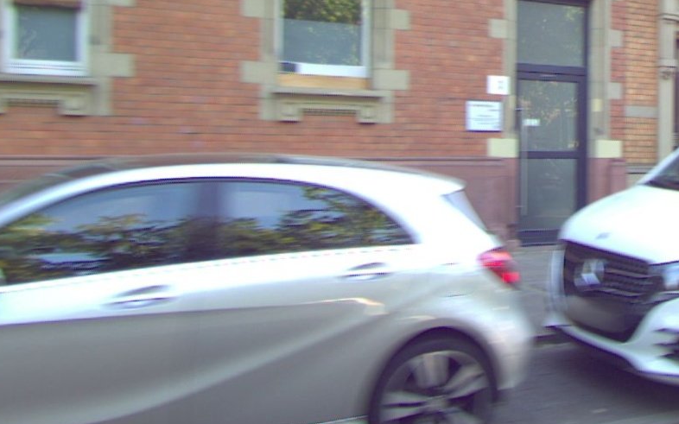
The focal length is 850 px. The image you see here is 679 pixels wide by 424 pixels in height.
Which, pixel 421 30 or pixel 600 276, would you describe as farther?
pixel 421 30

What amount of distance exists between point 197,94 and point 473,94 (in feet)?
10.4

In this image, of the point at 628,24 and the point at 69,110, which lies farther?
the point at 628,24

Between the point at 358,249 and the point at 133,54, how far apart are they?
18.6 ft

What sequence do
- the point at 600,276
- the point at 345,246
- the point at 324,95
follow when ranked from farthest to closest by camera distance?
the point at 324,95
the point at 600,276
the point at 345,246

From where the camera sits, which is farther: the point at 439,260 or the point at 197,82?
the point at 197,82

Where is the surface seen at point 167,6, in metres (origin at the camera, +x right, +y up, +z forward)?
(-1.71, 2.03, 9.16)

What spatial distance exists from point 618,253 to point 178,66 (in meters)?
5.61

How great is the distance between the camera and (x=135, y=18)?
9.11 m

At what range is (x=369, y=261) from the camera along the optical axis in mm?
4092

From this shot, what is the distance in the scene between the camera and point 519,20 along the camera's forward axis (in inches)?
415

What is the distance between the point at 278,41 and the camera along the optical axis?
9799mm

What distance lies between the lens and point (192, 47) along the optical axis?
30.4ft

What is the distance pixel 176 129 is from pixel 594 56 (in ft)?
17.3

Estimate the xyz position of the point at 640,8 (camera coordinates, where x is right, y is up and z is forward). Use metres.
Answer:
(4.03, 2.64, 10.86)

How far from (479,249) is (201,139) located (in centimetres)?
554

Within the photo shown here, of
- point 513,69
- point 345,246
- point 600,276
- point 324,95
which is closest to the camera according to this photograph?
point 345,246

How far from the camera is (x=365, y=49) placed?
10010 millimetres

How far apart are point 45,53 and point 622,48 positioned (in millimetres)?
6806

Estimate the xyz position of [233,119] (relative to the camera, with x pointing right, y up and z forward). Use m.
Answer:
(-1.08, 0.95, 9.45)

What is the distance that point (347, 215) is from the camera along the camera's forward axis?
163 inches

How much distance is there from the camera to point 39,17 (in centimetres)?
916

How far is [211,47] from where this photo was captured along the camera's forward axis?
931 centimetres
